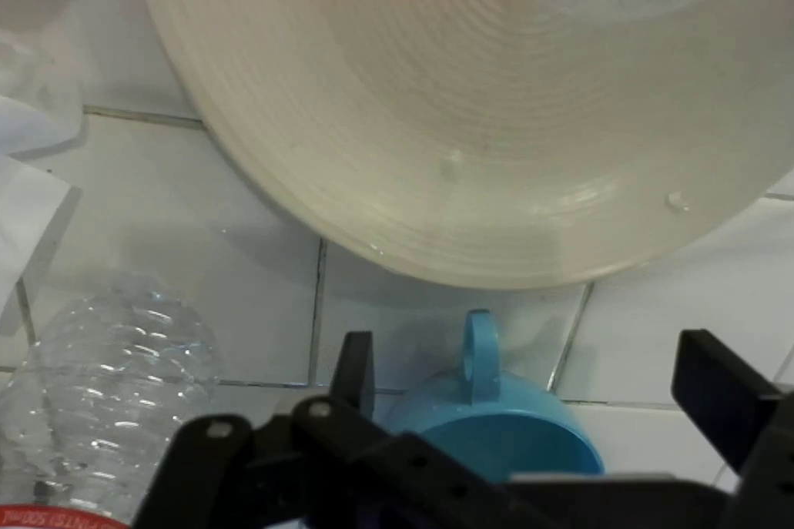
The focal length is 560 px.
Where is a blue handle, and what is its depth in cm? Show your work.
Pixel: (481, 349)
Endpoints: (480, 309), (480, 402)
Span in the image = 402 − 309 = 93 px
Physical span ≈ 3.3 cm
Distance = focal length × physical span ÷ span in the image = 560 × 3.3 ÷ 93 = 19.9 cm
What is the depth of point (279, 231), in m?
0.21
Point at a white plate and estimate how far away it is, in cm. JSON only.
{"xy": [512, 143], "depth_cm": 19.4}
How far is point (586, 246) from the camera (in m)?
0.20
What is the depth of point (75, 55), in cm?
17.7
